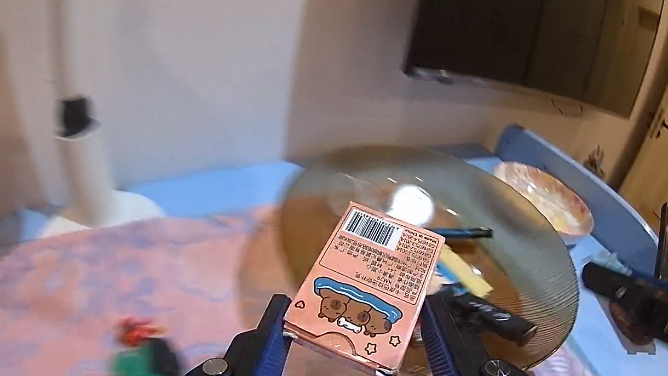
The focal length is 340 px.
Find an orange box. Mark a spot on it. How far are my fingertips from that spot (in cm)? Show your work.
Where the fingertips would meet: pixel (353, 304), depth ≈ 13.1 cm
Orange box: pixel (356, 306), depth ≈ 11.1 cm
Forward = object depth − fingertip depth = 11.1 − 13.1 = -2.0 cm
Right of the fingertips ≈ 0.1 cm
Down from the fingertips ≈ -0.4 cm
Straight-line distance = √(forward² + right² + down²) = √((-2.0)² + 0.1² + (-0.4)²) = 2.0 cm
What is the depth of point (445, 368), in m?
0.084
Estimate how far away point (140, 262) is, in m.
0.242
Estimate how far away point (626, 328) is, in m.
0.299
